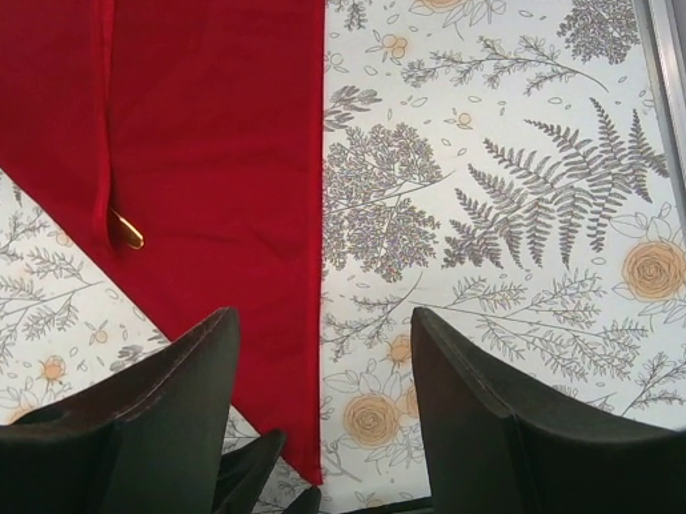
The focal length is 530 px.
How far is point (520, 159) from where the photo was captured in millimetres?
348

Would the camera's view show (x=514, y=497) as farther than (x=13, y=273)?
No

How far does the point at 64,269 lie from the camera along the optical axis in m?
0.38

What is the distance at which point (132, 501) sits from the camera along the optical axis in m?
0.07

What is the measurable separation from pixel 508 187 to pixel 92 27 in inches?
12.07

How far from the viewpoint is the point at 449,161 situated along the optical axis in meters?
0.35

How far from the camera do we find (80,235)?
37.3 centimetres

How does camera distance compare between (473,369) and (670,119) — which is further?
(670,119)

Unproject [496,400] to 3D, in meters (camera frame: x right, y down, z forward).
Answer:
(0.024, 0.023, 0.083)

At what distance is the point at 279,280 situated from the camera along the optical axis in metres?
0.37

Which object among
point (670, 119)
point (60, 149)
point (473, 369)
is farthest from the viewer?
point (60, 149)

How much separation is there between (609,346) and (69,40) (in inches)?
16.85

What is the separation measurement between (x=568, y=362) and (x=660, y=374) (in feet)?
0.20

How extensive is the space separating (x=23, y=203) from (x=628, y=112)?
1.394ft

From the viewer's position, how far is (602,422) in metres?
0.07

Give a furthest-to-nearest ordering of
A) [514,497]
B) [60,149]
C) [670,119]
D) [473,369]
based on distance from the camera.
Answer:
[60,149]
[670,119]
[473,369]
[514,497]

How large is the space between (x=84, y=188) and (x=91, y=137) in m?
0.04

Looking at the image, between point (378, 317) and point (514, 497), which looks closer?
point (514, 497)

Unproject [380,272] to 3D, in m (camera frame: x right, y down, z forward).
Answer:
(0.025, 0.010, 0.362)

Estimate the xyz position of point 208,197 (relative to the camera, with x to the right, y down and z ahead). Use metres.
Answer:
(-0.094, -0.042, 0.364)

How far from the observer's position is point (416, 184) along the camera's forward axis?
1.163ft

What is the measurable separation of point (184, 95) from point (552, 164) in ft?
0.83

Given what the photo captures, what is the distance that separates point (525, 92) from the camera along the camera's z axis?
343mm
